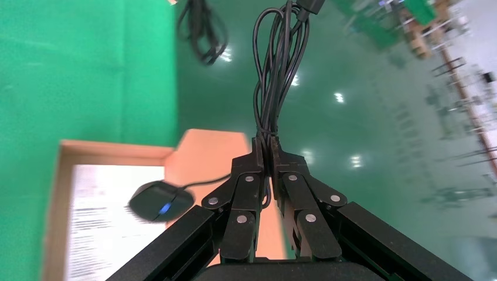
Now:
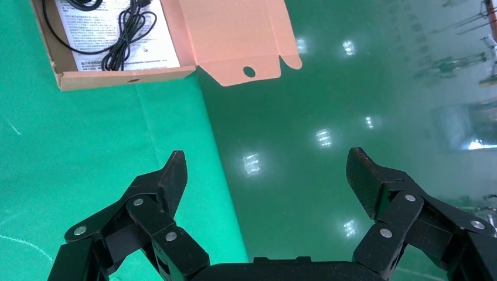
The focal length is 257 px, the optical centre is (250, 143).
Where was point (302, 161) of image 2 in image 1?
out of view
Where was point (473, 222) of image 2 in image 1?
on the gripper
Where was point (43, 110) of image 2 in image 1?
out of view
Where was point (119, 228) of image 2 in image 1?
on the gripper
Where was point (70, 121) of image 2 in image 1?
out of view
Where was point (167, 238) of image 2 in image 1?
on the gripper
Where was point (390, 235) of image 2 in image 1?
on the gripper
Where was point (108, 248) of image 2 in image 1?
on the gripper
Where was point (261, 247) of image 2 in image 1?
out of view
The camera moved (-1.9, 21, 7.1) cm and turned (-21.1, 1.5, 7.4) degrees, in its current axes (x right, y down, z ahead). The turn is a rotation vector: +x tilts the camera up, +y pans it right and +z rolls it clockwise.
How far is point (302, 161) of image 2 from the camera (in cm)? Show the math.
In image 1: out of view, so can't triangulate
Depth by eye ≈ 57.8 cm
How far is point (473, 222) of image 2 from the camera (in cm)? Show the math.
In image 1: it moves with the camera, so can't triangulate
Depth by eye ≈ 8.9 cm
